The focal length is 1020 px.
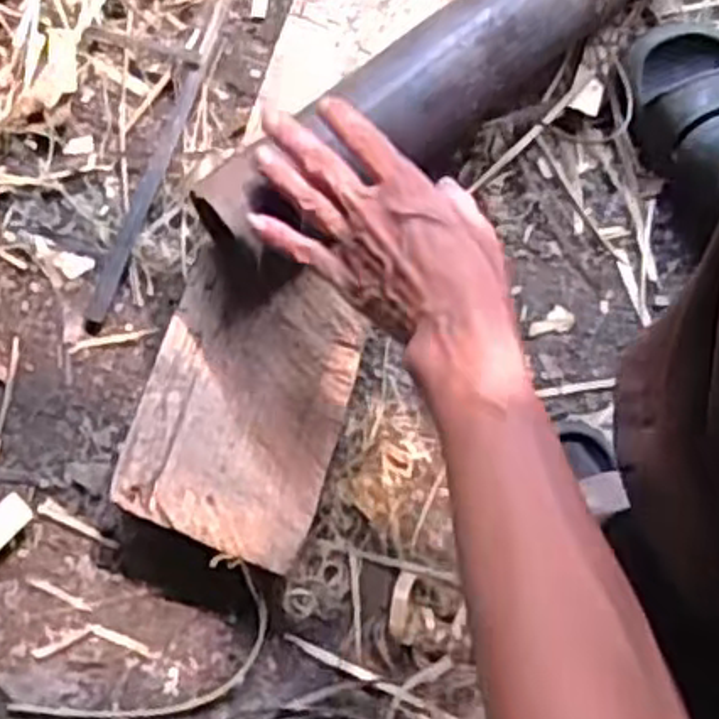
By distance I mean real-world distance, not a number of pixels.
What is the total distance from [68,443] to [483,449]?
1.098ft

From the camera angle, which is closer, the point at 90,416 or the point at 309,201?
the point at 309,201

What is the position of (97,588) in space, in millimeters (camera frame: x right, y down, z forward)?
(-164, 138, 653)

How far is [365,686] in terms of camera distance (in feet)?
2.10

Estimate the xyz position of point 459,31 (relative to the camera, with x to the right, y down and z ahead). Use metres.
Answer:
(0.064, -0.210, 0.633)

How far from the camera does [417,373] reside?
490 mm

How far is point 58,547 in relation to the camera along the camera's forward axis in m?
0.66

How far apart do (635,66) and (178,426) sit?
408mm

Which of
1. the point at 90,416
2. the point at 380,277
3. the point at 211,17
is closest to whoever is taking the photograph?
the point at 380,277

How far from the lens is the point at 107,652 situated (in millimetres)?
643

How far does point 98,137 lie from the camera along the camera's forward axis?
73.2cm

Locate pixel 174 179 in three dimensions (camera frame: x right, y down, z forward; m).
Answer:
(-0.131, -0.128, 0.708)

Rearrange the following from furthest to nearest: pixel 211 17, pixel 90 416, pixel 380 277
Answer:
pixel 211 17 > pixel 90 416 > pixel 380 277

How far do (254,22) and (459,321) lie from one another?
39.6cm

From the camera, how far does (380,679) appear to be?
63.5 centimetres

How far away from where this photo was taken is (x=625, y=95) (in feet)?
2.43

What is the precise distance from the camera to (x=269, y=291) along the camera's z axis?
25.80 inches

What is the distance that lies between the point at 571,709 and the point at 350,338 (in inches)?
12.61

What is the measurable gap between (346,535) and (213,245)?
0.653 ft

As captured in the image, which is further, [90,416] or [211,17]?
[211,17]

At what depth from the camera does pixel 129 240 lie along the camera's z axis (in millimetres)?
704

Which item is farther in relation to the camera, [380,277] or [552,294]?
[552,294]

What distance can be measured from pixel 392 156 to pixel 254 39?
0.923 feet
